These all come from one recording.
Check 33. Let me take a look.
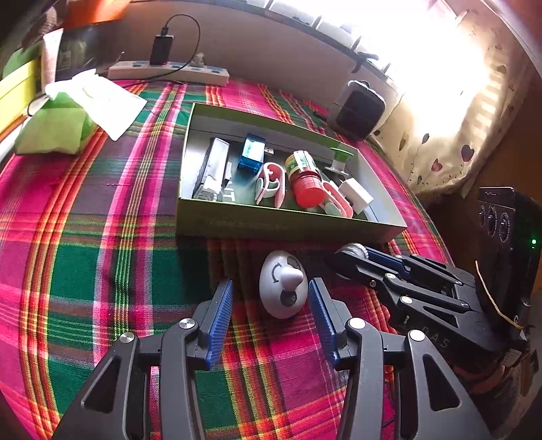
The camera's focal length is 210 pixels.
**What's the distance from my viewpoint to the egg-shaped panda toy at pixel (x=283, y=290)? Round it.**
5in

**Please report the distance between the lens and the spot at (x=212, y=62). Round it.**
16in

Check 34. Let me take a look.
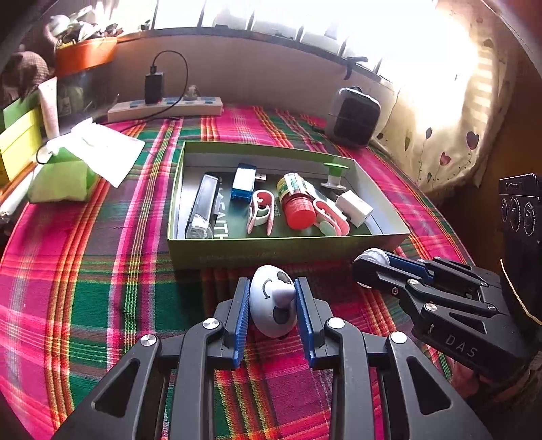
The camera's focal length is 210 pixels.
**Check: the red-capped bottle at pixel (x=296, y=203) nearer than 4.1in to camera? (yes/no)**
no

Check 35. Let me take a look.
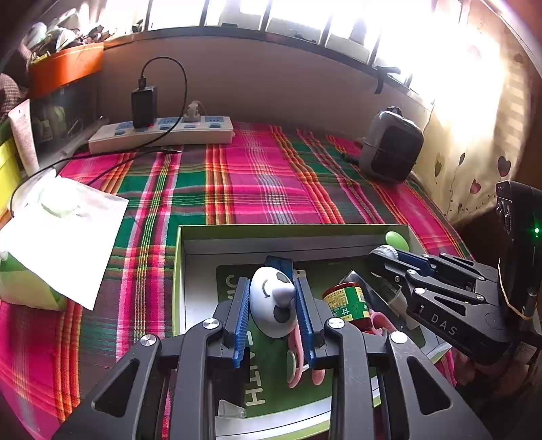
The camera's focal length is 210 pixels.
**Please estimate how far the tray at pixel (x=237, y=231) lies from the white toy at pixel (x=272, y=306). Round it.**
3in

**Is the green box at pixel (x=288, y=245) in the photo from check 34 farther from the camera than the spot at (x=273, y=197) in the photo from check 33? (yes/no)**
no

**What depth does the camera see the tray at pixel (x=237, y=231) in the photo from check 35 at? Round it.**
6in

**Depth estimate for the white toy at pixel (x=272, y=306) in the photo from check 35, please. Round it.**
4in

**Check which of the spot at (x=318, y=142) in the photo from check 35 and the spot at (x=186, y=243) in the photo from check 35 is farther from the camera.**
the spot at (x=318, y=142) in the photo from check 35

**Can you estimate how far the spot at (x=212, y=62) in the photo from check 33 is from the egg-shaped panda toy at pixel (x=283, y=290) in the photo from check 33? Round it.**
23in

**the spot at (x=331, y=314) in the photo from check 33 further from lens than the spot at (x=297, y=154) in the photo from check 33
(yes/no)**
no

